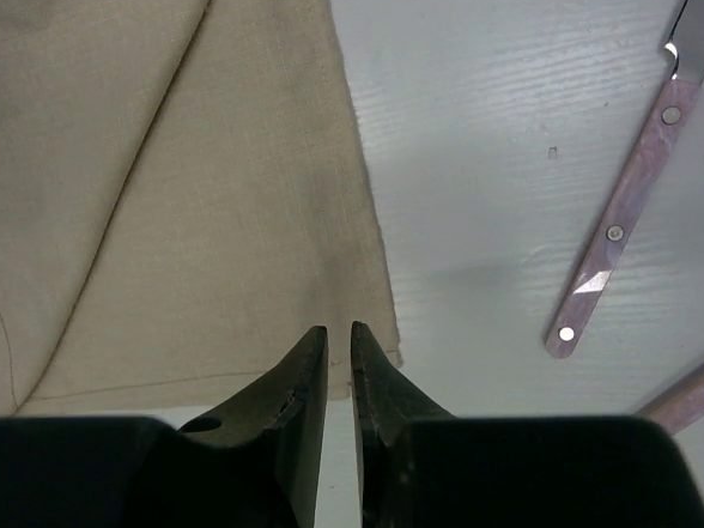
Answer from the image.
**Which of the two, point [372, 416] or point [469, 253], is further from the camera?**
point [469, 253]

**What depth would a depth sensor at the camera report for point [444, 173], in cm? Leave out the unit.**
20.2

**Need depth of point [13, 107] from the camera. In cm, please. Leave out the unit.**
24.1

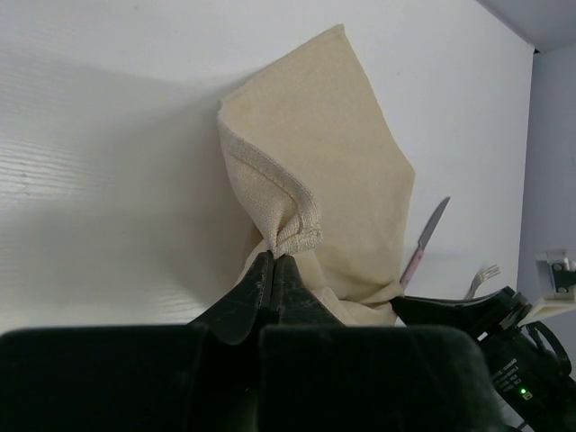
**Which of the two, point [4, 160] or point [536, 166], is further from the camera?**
point [536, 166]

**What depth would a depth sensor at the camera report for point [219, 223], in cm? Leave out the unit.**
36.7

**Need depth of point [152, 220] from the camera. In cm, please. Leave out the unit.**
32.9

